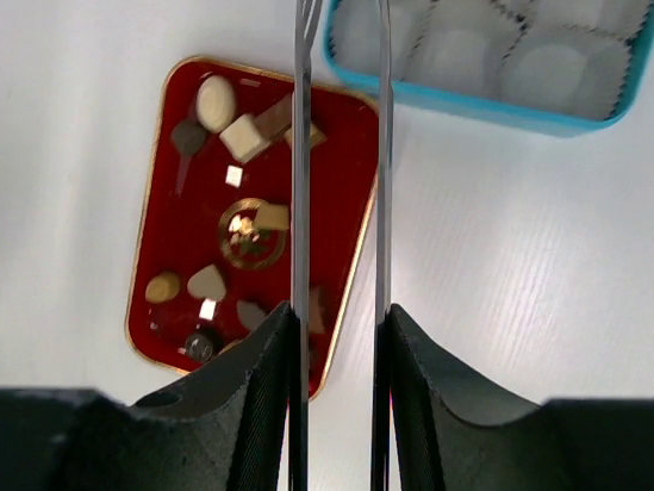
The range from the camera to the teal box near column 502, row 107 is 10.4 inches.
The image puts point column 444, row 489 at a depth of 2.3 inches.
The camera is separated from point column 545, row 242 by 12.6 inches.
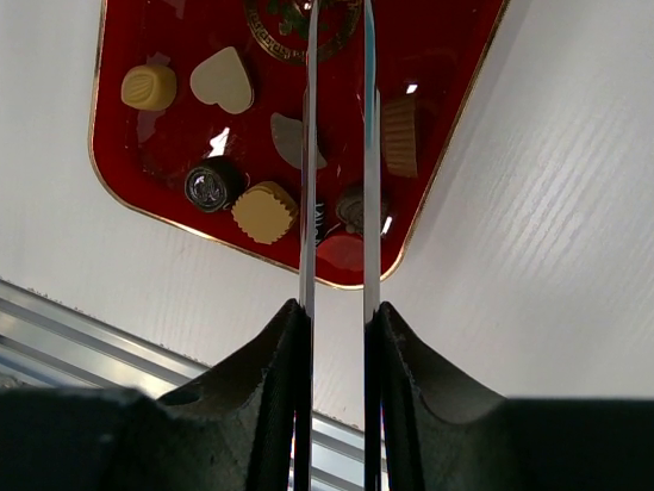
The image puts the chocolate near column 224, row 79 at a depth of 8.6 inches.
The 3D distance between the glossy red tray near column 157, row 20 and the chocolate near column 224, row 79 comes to 1.9 inches.
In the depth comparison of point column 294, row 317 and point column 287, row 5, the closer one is point column 294, row 317.
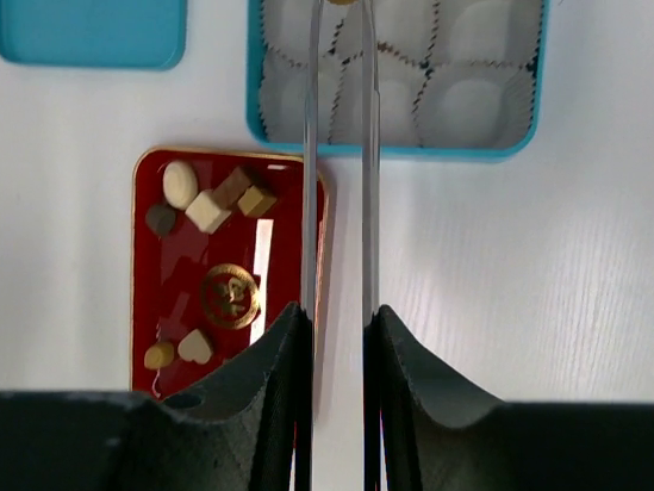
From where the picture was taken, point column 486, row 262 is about 13.0 inches away.
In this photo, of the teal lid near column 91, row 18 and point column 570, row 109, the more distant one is the teal lid near column 91, row 18.
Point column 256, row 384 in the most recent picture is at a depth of 3.2 inches.
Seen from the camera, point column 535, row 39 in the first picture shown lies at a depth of 11.2 inches.
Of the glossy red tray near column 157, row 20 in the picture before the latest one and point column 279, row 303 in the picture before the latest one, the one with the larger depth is point column 279, row 303 in the picture before the latest one.
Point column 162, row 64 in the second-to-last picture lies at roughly 9.3 inches from the camera.
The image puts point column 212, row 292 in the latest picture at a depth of 15.5 inches.
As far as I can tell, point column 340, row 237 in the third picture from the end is 13.6 inches from the camera.
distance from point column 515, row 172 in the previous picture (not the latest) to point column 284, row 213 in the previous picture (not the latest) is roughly 4.5 inches
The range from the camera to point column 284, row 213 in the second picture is 9.1 inches.
